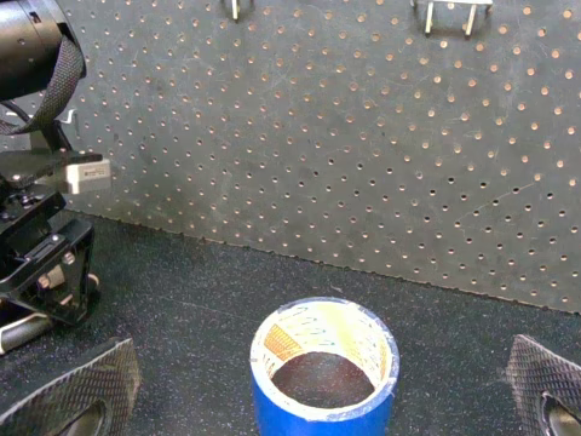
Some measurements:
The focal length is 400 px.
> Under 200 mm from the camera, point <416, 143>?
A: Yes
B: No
B
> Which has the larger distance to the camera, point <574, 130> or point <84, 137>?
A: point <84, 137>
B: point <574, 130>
A
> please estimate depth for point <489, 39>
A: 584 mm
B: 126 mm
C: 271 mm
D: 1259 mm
C
